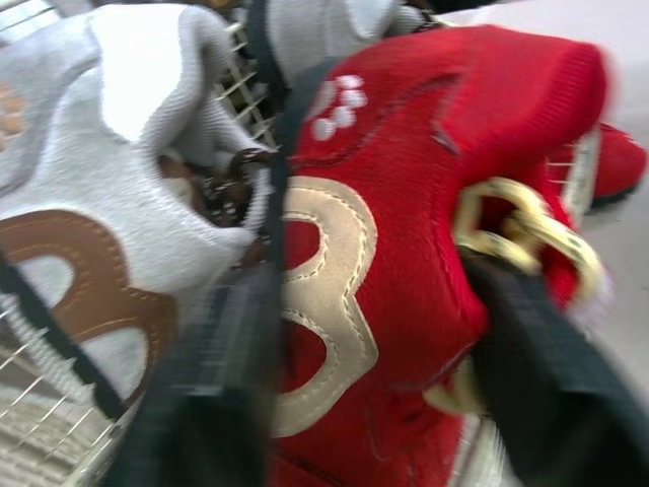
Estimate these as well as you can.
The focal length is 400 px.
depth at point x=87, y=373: 10 cm
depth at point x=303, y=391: 9 cm
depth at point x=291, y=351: 9 cm
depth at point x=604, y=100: 8 cm
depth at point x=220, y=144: 12 cm
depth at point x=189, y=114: 10 cm
